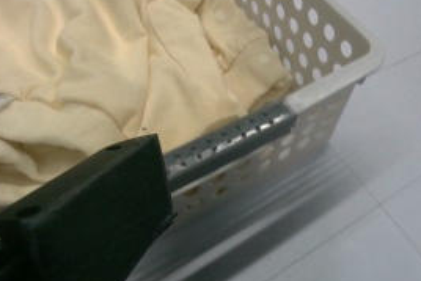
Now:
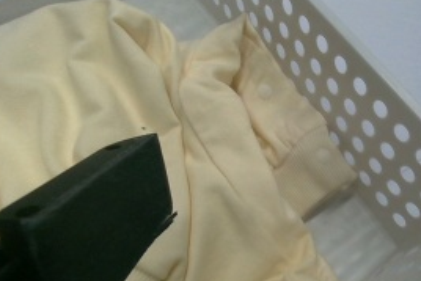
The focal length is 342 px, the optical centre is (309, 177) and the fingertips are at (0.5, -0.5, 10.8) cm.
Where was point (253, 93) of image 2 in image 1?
[211, 18]
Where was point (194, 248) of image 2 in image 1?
[148, 108]
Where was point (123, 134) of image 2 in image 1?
[98, 33]
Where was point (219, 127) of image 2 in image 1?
[177, 33]
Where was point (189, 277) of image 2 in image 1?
[142, 128]
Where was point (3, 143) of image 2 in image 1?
[1, 40]
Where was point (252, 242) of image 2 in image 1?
[197, 111]
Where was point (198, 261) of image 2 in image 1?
[151, 119]
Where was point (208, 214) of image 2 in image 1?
[162, 87]
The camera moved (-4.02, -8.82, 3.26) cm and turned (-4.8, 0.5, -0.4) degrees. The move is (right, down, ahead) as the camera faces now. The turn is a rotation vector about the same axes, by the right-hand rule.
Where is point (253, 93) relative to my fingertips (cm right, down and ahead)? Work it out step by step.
Same point in image 1: (211, 18)
Lens distortion: small
With the camera's turn undone = (211, 18) rotated by (4.8, -0.5, 0.4) degrees = (205, -20)
Disparity in y = -20 - 93 = -113 px
Pixels from centre = -20 - 177 = -197 px
Depth = (focal length * move down - pixels from centre * move ahead) / disparity = (342 * (-8.82) - (-197) * 3.26) / (-113) = (-3016.44 - (-642.22)) / (-113) = -2374.22 / (-113) = 21.0 cm
Right of the camera = (x - centre x) * depth / focal length = (253 - 309) * 21.0 / 342 = -3.4 cm
Down from the camera = (y - centre y) * depth / focal length = (93 - 177) * 21.0 / 342 = -5.2 cm
Offset = (right, down, depth) - fingertips = (-3.4, -5.2, 21.0) - (0.5, -0.5, 10.8) = (-3.9, -4.7, 10.2) cm
Between the fingers? no
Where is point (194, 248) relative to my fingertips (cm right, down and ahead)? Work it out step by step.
Same point in image 1: (148, 108)
Lens distortion: small
With the camera's turn undone = (148, 108) rotated by (4.8, -0.5, 0.4) degrees = (142, 76)
Disparity in y = 76 - 248 = -172 px
Pixels from centre = 76 - 177 = -101 px
Depth = (focal length * move down - pixels from centre * move ahead) / disparity = (342 * (-8.82) - (-101) * 3.26) / (-172) = (-3016.44 - (-329.26)) / (-172) = -2687.18 / (-172) = 15.6 cm
Right of the camera = (x - centre x) * depth / focal length = (194 - 309) * 15.6 / 342 = -5.2 cm
Down from the camera = (y - centre y) * depth / focal length = (248 - 177) * 15.6 / 342 = 3.2 cm
Offset = (right, down, depth) - fingertips = (-5.2, 3.2, 15.6) - (0.5, -0.5, 10.8) = (-5.7, 3.7, 4.8) cm
Between the fingers? no
